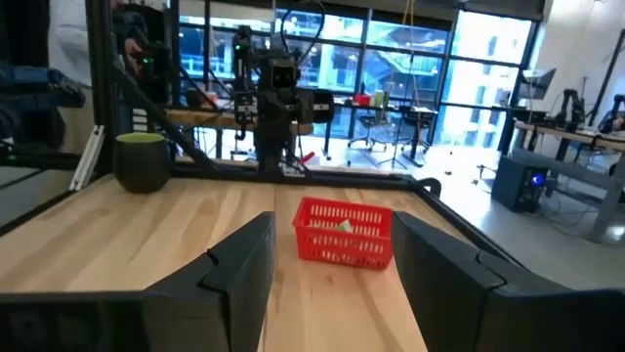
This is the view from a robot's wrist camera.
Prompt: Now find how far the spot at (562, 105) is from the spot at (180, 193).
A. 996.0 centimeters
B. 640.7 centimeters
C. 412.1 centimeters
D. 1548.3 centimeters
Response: C.

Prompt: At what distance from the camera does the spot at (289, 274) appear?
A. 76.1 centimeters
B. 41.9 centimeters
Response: B.

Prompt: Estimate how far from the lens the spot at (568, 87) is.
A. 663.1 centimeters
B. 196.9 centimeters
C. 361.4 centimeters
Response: C.

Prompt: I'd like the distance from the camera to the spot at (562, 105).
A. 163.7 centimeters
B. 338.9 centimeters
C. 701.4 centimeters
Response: B.

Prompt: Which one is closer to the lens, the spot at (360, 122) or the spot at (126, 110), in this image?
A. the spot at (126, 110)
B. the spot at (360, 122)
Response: A.

